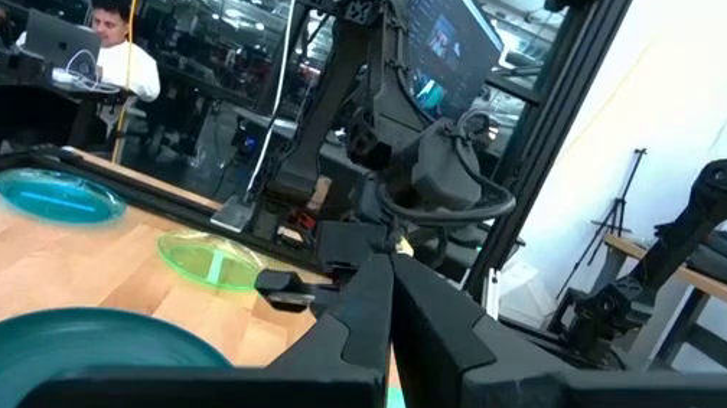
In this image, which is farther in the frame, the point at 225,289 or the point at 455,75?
the point at 455,75

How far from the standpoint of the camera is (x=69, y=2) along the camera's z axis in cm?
300.9

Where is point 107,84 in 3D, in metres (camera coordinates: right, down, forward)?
(-1.180, -0.551, 2.075)

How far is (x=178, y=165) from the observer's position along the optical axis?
3.394m

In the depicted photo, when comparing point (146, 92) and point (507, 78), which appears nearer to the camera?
point (146, 92)

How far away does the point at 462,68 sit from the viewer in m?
1.279

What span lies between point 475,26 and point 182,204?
2.956 feet

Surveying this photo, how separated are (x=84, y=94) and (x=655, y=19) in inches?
134.43

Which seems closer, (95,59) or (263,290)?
(263,290)

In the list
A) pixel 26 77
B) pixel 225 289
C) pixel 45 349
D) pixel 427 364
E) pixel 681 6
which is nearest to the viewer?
pixel 427 364

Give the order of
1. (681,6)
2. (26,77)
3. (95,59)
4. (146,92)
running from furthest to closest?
(681,6)
(146,92)
(95,59)
(26,77)

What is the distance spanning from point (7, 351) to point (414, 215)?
1.022ft

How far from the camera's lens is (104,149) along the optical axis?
7.452 ft

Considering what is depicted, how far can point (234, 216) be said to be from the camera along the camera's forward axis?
0.768m

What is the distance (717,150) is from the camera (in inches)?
128.03

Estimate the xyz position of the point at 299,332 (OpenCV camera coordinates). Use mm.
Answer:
(-76, 150, 549)

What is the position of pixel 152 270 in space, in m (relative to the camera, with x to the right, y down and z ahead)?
(-0.249, 0.078, 0.540)

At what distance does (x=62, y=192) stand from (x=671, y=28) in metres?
3.671

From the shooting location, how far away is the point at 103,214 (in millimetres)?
621

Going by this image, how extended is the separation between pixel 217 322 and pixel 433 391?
466 millimetres

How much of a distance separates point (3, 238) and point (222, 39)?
10.191 feet

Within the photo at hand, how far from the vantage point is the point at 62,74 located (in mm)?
1847

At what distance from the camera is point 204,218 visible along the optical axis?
725 millimetres
